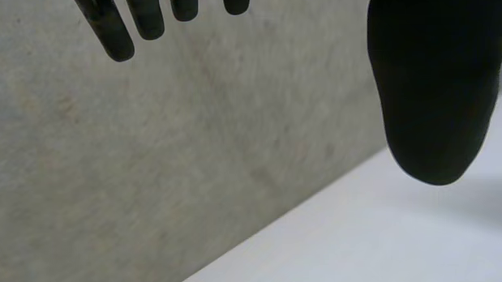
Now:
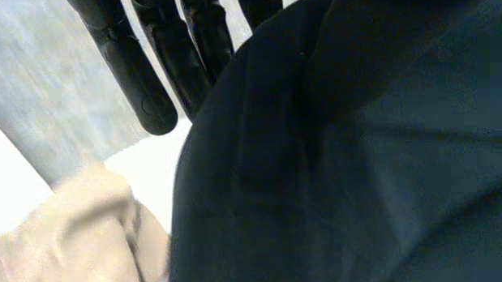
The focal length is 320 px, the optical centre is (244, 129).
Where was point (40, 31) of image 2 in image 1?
[16, 206]
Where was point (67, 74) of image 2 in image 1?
[39, 251]
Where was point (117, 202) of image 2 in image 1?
out of view
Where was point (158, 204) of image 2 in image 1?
out of view
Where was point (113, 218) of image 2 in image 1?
out of view
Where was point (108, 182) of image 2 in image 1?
out of view
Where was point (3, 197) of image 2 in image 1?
out of view
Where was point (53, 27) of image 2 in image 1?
[31, 201]
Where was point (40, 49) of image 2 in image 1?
[12, 226]
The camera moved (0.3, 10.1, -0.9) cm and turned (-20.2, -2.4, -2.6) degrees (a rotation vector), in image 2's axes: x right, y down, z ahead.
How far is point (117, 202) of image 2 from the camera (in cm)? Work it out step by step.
In image 1: out of view, so can't triangulate
Estimated depth ≈ 37.5 cm
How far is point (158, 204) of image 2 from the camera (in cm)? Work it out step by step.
In image 1: out of view, so can't triangulate
Estimated depth ≈ 40.7 cm
